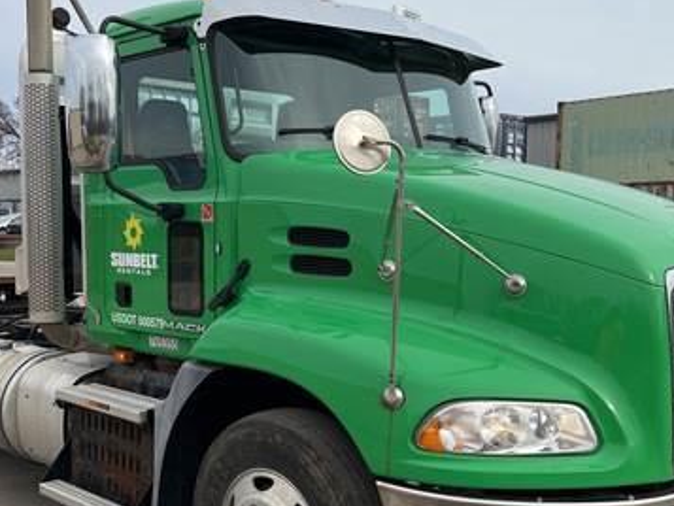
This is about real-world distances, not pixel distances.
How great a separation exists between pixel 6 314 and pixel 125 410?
3.83 m

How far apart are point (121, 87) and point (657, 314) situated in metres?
2.76

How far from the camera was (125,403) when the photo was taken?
428 centimetres

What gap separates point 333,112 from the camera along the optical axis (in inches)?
165

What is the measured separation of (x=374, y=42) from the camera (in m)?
4.44

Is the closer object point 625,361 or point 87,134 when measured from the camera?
point 625,361

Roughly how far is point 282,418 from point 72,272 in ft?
7.80

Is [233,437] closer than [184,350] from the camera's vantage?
Yes

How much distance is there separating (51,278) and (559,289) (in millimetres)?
3095

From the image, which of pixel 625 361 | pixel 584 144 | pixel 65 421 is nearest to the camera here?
pixel 625 361

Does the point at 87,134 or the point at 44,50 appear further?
the point at 44,50

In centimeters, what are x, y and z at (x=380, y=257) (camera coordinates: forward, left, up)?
(354, -16, -2)

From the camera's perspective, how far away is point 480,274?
3.38 metres

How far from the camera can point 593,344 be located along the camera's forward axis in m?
3.19

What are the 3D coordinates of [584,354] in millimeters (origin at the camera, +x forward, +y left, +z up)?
(3198, -823, -338)

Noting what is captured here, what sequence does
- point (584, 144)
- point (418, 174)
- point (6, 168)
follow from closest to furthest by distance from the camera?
point (418, 174)
point (584, 144)
point (6, 168)

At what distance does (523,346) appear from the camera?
10.7ft

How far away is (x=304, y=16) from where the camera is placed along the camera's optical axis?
4.19m

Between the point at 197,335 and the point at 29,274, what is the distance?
59.7 inches

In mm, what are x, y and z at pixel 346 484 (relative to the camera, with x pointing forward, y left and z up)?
(3254, -33, -800)

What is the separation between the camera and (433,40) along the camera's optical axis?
15.2 ft

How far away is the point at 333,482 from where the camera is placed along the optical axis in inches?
129

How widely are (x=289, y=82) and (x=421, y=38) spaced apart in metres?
0.79
